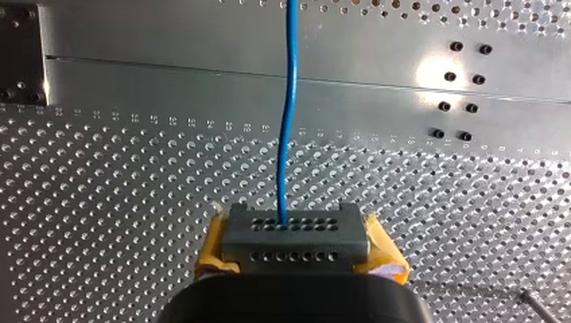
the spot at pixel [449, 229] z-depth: 18.8 inches
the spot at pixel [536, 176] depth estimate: 18.0 inches
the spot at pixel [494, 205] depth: 18.4 inches
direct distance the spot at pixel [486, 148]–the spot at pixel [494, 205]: 2.7 inches
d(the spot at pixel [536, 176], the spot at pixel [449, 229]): 4.4 inches
